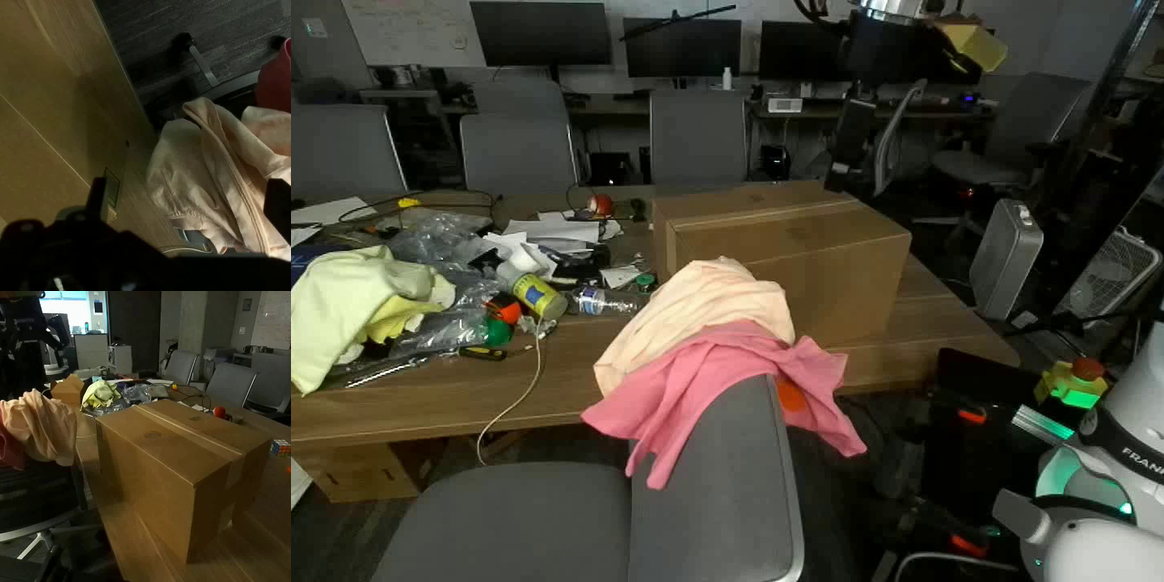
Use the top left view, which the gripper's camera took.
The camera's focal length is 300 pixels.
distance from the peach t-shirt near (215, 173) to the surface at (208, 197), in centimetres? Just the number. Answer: 2.7
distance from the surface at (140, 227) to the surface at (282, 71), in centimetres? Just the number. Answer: 57.5
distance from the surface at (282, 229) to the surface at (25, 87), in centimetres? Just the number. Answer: 37.9
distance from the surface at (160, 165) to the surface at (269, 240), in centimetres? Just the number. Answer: 14.9
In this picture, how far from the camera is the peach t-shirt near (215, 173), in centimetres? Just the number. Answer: 33.1
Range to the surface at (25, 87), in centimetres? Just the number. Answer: 41.5
